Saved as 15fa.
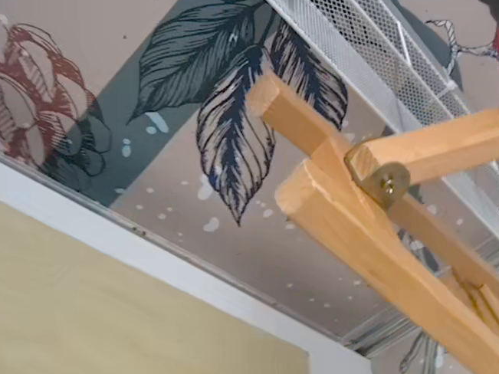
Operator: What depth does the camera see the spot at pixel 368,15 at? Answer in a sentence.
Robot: The spot at pixel 368,15 is at a depth of 48.6 cm.
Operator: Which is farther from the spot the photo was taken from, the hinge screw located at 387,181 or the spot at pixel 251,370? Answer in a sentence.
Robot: Depth comparison of the hinge screw located at 387,181 and the spot at pixel 251,370: the farther is the spot at pixel 251,370.
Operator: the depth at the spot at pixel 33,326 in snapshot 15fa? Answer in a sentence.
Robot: Along the camera's viewing axis, the spot at pixel 33,326 in snapshot 15fa is 49.2 cm out.
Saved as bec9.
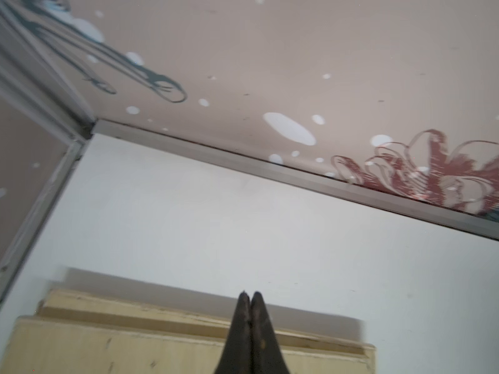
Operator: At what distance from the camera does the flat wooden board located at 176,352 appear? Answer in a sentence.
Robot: The scene depth at the flat wooden board located at 176,352 is 17.8 cm.
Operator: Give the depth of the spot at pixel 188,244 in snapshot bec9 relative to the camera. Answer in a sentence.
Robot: As far as I can tell, the spot at pixel 188,244 in snapshot bec9 is 22.4 cm from the camera.
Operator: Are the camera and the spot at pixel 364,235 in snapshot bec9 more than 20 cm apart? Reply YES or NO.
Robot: YES
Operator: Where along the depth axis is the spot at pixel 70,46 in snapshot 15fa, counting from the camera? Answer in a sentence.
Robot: Looking through the camera, the spot at pixel 70,46 in snapshot 15fa is about 57.5 cm away.
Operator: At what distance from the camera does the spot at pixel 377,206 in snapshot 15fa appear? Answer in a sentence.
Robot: Looking through the camera, the spot at pixel 377,206 in snapshot 15fa is about 19.5 cm away.
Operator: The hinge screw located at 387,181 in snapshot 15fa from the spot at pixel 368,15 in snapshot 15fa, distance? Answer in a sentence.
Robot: The real-world distance between the hinge screw located at 387,181 in snapshot 15fa and the spot at pixel 368,15 in snapshot 15fa is approximately 33.2 cm.
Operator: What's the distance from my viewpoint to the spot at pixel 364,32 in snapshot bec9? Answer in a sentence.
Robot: The image puts the spot at pixel 364,32 in snapshot bec9 at a depth of 13.0 cm.
